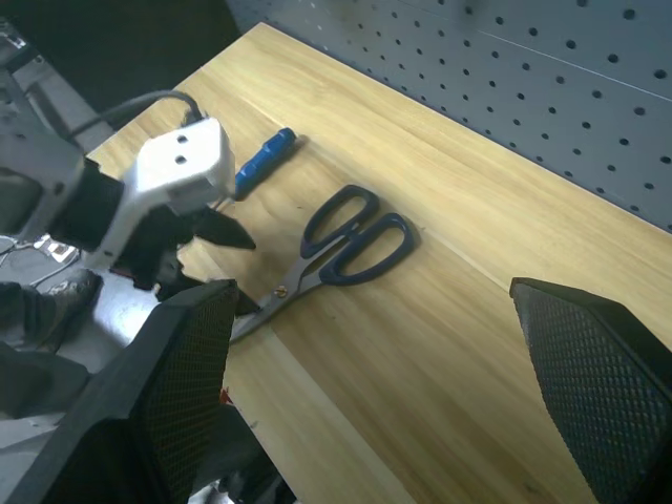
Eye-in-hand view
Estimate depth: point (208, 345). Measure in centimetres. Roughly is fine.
8
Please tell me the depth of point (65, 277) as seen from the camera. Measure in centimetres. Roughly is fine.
119
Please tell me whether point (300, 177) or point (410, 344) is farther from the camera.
point (300, 177)
